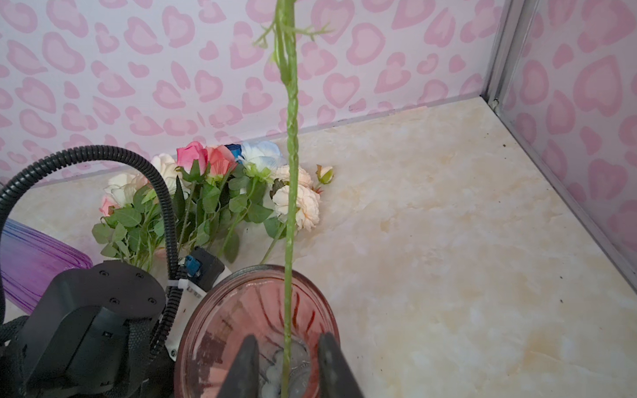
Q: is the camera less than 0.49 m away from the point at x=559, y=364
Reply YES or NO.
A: YES.
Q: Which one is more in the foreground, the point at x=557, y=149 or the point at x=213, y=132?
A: The point at x=557, y=149 is the nearer one.
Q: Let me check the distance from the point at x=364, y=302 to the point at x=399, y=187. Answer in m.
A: Looks like 0.191 m.
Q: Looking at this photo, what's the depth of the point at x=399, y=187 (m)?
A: 0.500 m.
